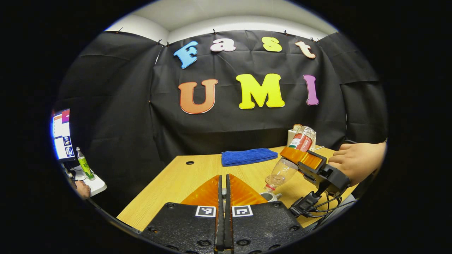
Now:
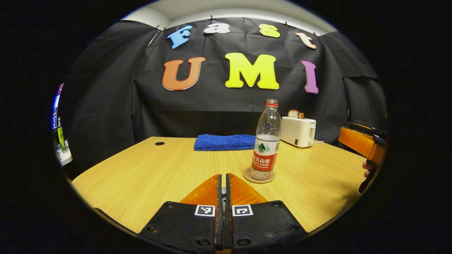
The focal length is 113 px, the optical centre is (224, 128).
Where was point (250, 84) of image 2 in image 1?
[261, 105]
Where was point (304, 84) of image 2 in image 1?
[306, 98]
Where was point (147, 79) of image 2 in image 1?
[164, 101]
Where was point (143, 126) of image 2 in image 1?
[166, 146]
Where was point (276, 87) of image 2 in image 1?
[282, 104]
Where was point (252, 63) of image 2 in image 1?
[260, 84]
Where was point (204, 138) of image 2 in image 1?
[227, 155]
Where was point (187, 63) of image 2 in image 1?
[201, 85]
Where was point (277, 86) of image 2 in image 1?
[282, 104]
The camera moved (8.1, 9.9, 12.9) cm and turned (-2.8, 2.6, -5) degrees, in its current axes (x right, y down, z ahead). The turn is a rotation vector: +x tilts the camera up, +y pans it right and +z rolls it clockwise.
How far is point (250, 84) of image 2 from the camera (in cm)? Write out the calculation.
Match in image 1: (261, 105)
Lens distortion: too large to triangulate
Depth by eye ≈ 62.5 cm
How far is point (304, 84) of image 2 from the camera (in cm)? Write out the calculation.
Match in image 1: (306, 98)
Lens distortion: too large to triangulate
Depth by eye ≈ 58.0 cm
